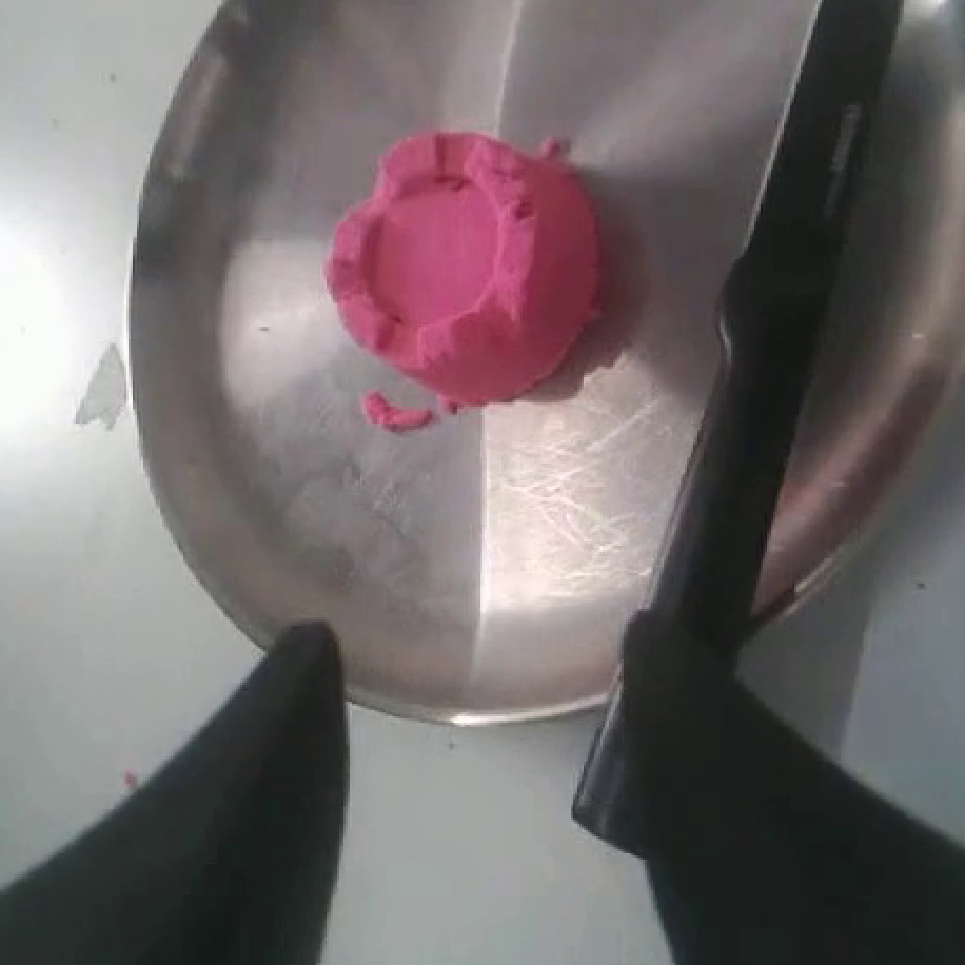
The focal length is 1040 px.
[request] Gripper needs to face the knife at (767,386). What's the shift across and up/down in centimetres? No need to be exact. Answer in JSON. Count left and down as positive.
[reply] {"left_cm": -7, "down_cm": -1}
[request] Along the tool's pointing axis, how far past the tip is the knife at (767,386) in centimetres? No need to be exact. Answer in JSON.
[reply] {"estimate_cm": 10}
